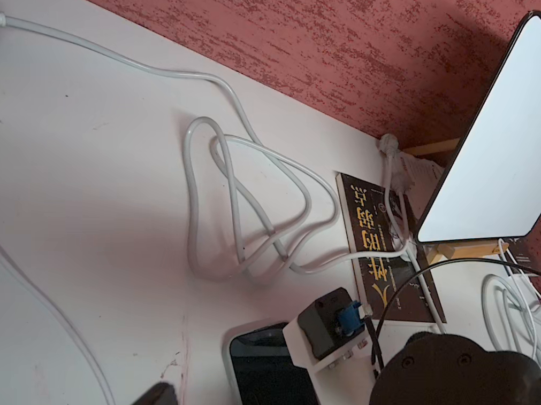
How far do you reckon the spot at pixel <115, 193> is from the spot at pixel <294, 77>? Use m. 0.307
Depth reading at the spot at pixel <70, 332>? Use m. 0.297
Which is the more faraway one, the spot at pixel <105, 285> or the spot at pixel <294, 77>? spot at pixel <294, 77>
